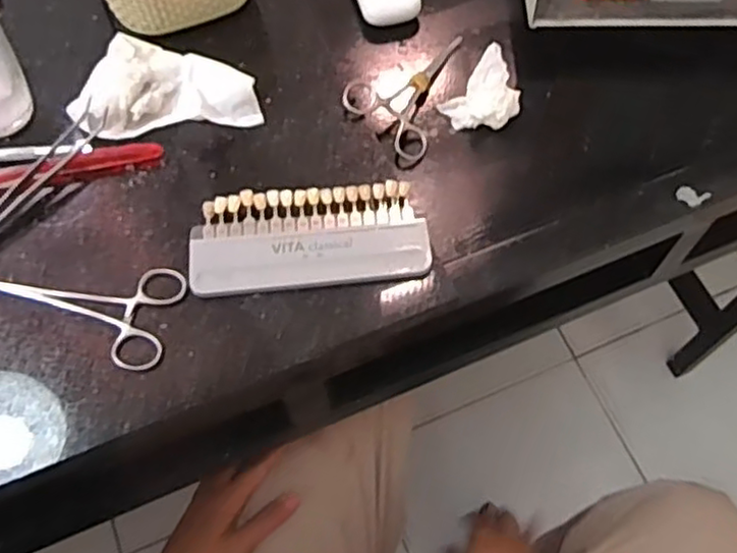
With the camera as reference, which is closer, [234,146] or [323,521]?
[234,146]

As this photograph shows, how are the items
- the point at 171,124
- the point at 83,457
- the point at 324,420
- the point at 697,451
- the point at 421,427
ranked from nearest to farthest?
the point at 83,457 → the point at 171,124 → the point at 324,420 → the point at 421,427 → the point at 697,451

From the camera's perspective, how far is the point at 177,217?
456 millimetres

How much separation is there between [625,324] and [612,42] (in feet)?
2.296

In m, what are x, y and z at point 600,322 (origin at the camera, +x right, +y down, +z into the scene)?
(0.397, 0.078, 1.159)

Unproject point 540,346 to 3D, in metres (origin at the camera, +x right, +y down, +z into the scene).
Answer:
(0.293, 0.120, 1.163)

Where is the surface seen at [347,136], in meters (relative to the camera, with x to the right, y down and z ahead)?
(-0.014, -0.096, 0.482)

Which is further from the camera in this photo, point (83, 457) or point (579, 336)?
point (579, 336)

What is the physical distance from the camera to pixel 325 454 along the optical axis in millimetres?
599

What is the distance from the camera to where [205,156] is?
0.482m

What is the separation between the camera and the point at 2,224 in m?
0.457

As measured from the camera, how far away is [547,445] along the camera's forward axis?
1.171m

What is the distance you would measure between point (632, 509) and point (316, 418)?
31.6 centimetres

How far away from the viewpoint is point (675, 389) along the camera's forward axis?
132.2cm

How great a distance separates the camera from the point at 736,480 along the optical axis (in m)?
1.233

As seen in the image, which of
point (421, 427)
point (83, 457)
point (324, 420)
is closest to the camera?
point (83, 457)

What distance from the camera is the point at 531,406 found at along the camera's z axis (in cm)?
117.1

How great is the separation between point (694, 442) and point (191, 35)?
1.190 metres

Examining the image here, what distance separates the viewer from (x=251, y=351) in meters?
0.412

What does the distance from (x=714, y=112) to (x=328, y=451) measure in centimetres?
45.1

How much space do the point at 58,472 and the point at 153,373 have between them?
7.3 centimetres

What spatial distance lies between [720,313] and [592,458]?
33.5 cm

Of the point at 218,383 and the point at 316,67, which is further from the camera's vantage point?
the point at 316,67
